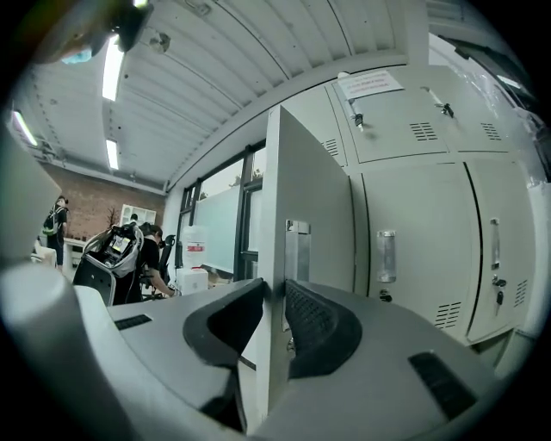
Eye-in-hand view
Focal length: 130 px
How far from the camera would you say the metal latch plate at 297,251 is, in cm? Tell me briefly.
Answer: Looking through the camera, the metal latch plate at 297,251 is about 12.5 centimeters away.
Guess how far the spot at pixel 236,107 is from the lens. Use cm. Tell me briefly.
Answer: The spot at pixel 236,107 is at a depth of 139.6 centimeters.
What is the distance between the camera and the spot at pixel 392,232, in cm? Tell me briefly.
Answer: The spot at pixel 392,232 appears at a camera distance of 22.3 centimeters.
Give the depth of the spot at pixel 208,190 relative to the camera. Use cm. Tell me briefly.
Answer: The spot at pixel 208,190 appears at a camera distance of 249.6 centimeters.
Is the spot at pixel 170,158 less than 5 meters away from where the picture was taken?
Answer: yep
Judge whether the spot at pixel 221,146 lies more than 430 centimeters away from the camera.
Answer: nope
